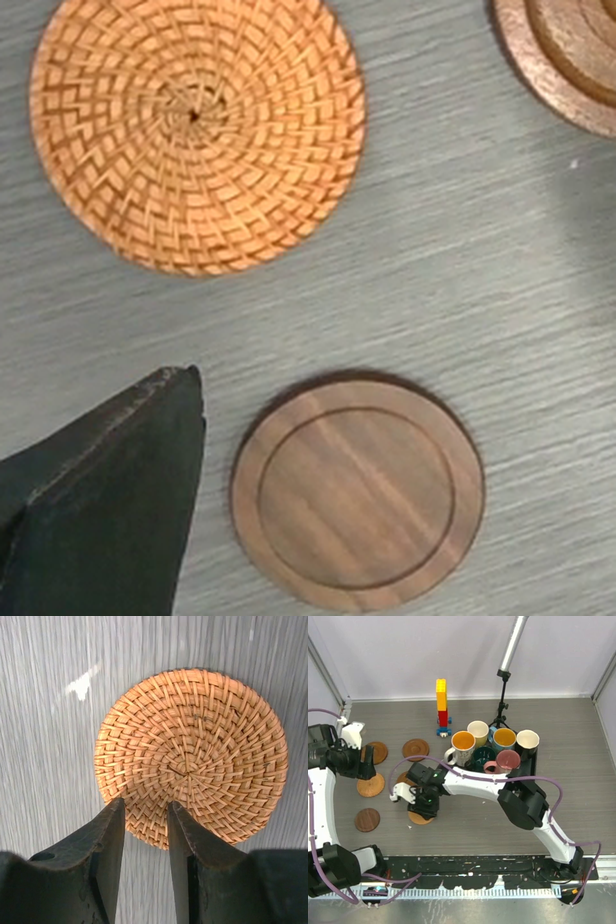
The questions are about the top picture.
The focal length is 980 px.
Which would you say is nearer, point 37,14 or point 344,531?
point 37,14

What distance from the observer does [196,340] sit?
0.35m

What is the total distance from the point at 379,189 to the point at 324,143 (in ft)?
0.08

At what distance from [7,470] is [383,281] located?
0.786 feet

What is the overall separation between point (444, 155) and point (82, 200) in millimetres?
121

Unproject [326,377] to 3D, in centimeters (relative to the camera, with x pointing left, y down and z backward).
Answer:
(-0.8, 2.4, -34.6)

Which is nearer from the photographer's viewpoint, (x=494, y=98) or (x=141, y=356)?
(x=494, y=98)

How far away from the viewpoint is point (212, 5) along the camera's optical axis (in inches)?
12.36

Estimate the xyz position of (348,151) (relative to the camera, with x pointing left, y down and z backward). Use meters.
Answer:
(-0.014, -0.052, -0.323)

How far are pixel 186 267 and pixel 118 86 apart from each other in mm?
63

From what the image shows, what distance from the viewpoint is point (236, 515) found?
1.163ft

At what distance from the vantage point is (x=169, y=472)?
13.5 centimetres

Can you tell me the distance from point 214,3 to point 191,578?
0.20 m

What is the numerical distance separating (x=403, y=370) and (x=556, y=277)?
62 mm

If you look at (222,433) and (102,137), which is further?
(222,433)

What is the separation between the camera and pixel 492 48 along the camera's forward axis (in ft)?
1.04

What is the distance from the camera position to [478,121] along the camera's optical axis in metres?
0.32

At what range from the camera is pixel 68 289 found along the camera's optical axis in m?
0.34

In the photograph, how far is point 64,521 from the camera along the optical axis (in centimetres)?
9.8

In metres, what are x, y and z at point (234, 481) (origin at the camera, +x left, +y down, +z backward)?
(0.025, 0.060, -0.351)

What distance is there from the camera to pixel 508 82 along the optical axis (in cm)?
31.9
